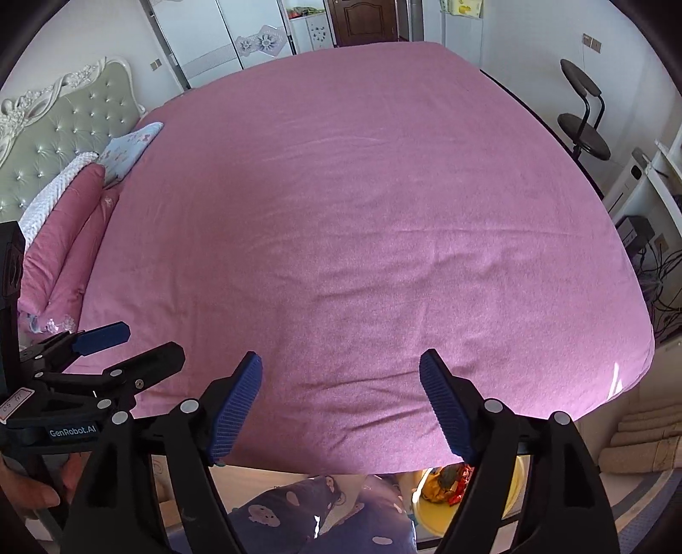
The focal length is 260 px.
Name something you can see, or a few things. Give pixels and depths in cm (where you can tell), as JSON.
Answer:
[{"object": "pink bed sheet", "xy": [362, 212], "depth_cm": 48.2}, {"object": "black stool", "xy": [582, 114]}, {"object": "padded headboard", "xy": [64, 127]}, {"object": "yellow bin", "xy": [431, 507]}]

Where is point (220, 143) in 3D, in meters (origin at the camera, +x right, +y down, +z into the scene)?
(-0.401, -0.482, 0.723)

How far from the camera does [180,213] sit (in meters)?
0.610

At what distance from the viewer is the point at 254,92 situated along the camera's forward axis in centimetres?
89.8

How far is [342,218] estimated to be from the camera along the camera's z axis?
0.485 m

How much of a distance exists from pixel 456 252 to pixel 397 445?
1.052 ft

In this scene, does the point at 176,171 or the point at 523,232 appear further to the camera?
the point at 176,171

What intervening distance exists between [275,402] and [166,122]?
1575 mm

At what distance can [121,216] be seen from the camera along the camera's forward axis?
69.7cm

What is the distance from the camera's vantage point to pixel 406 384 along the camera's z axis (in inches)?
13.32

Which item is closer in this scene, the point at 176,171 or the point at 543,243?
the point at 543,243

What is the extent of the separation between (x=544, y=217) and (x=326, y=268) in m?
0.463

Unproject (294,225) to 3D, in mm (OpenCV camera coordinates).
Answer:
(-88, -118, 498)

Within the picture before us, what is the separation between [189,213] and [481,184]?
0.711m

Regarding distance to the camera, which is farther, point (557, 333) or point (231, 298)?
point (231, 298)

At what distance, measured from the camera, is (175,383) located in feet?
1.287

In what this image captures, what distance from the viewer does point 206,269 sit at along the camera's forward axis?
50.0cm

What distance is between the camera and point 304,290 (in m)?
0.434
